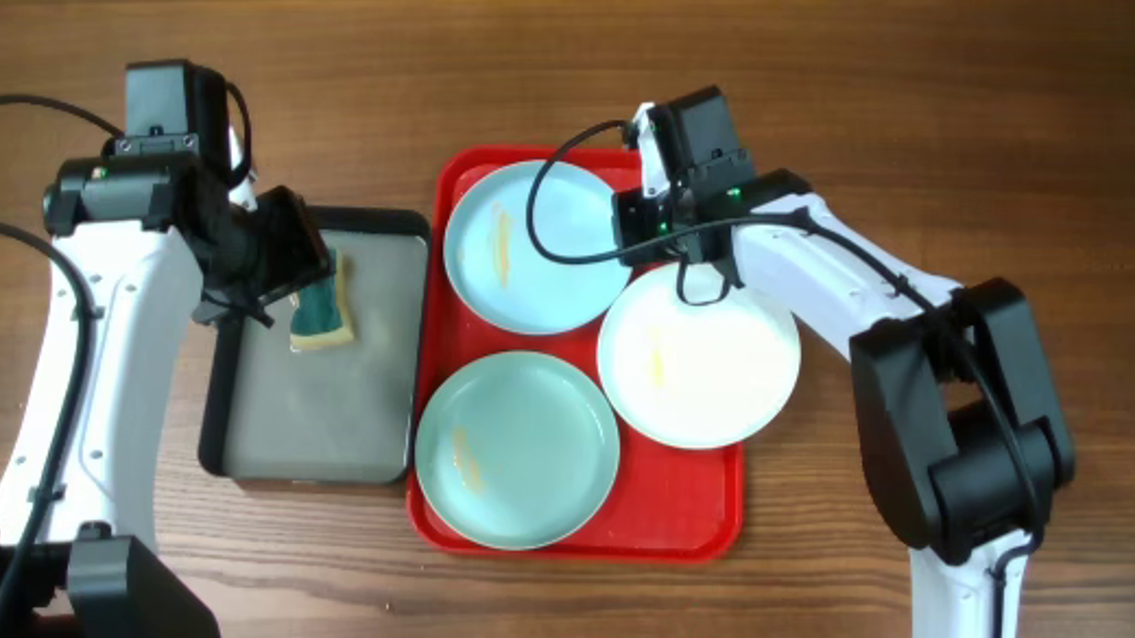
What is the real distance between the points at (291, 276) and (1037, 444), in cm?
49.2
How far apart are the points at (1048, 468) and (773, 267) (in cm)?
21.1
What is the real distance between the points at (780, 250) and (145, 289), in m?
0.375
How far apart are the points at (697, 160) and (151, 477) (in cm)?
44.7
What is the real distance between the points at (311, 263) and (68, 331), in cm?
24.5
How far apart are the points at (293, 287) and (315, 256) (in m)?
0.029
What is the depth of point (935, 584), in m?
0.584
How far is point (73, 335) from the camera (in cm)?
47.4
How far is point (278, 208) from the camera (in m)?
0.709
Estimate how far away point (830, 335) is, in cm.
61.0
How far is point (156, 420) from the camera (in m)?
0.490
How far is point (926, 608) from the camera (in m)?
0.618
